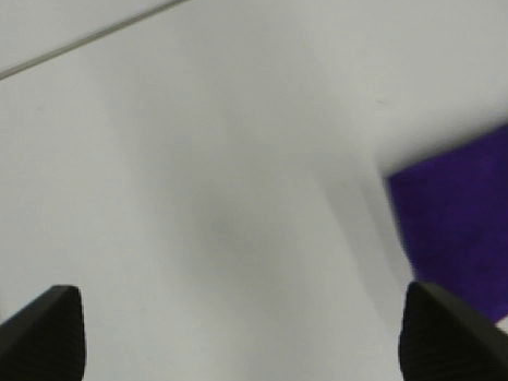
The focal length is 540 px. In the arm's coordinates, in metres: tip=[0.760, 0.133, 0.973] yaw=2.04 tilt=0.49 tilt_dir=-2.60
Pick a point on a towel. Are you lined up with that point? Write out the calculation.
Towel: at (500, 231)
Spot straight below the gripper: (246, 273)
Offset right in the picture ≈ 0.168 m
Offset up in the picture ≈ 0.030 m
Picture right, in the arm's axes = (cos(yaw), sin(yaw)) = (cos(2.04), sin(2.04)) = (-0.452, 0.892)
Picture up, in the arm's axes = (-sin(yaw), cos(yaw)) = (-0.892, -0.452)
Move = offset right × picture right + offset up × picture up = 0.168 × (-0.452, 0.892) + 0.030 × (-0.892, -0.452) = (-0.103, 0.136) m
Goal = tip + move = (0.760, 0.133) + (-0.103, 0.136) = (0.657, 0.269) m
Distance to move = √((-0.103)² + 0.136²) = 0.171 m
Lined up (within 0.02 m)? 0.171 ≥ 0.02, so no
